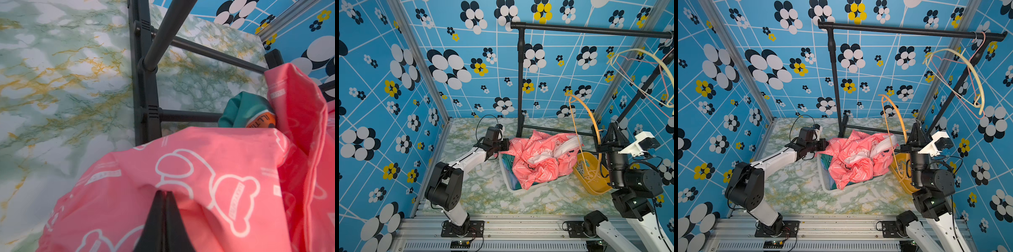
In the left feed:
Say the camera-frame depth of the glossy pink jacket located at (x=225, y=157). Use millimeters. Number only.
105
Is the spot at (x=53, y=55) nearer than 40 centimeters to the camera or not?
Yes
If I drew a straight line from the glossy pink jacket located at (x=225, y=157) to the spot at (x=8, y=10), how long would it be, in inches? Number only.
12.8
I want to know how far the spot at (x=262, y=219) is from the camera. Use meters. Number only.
0.094
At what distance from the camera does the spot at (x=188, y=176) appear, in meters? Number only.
0.091
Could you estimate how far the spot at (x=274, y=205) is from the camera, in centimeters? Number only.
10.0
